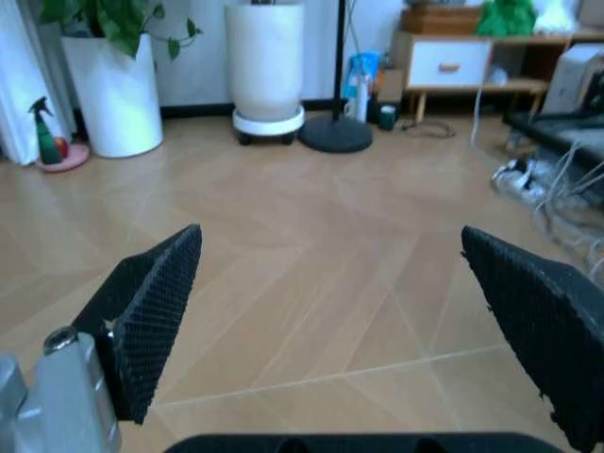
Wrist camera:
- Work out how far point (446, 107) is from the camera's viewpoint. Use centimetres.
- Roughly 218 cm
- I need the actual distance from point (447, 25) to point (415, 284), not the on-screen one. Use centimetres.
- Roughly 141 cm
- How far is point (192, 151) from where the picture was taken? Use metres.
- Roughly 1.57 m
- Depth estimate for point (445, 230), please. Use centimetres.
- Roughly 110 cm
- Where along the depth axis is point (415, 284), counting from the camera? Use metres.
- Roughly 0.91 m
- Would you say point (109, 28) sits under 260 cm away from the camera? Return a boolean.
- True
